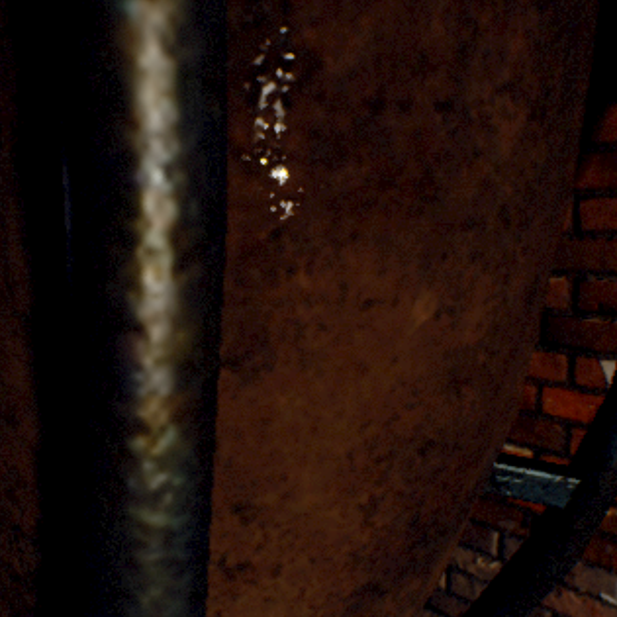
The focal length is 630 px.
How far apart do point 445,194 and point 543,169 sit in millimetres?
154

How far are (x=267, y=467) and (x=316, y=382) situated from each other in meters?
0.11

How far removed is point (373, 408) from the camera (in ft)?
2.37

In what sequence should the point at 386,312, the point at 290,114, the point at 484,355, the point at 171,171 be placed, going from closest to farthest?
the point at 171,171 < the point at 290,114 < the point at 386,312 < the point at 484,355

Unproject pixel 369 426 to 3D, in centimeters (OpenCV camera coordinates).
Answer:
(7, 14, 73)

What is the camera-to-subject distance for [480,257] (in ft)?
2.47

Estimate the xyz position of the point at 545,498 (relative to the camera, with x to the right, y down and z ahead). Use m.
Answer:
(0.45, 0.38, 1.30)

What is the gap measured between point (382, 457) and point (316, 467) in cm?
8

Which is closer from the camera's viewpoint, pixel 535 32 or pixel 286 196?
pixel 286 196

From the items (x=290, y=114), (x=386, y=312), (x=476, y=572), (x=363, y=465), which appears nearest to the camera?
(x=290, y=114)

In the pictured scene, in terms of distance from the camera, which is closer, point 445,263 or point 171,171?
point 171,171

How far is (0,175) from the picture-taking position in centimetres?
64

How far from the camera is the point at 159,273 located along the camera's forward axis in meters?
0.33

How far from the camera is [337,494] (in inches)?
29.0

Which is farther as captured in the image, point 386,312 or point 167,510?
point 386,312

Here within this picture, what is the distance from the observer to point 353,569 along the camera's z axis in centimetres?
82

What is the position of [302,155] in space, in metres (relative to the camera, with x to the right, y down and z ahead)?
(-0.01, -0.14, 0.62)

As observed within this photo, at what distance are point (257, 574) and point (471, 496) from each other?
377 mm

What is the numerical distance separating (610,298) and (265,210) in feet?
3.85

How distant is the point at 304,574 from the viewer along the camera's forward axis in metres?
0.78

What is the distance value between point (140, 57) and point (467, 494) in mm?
788

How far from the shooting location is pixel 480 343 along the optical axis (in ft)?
2.61

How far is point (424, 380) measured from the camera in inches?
29.8
